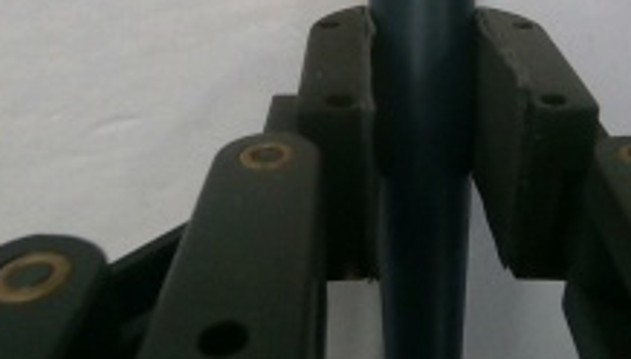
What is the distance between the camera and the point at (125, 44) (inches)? 4.5 inches
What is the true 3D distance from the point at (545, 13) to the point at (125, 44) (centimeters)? 7.6 centimeters
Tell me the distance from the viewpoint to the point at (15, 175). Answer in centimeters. 11.8 centimeters
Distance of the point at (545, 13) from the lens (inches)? 4.3 inches
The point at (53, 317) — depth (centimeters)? 6.0 centimeters
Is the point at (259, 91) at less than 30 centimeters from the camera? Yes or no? Yes
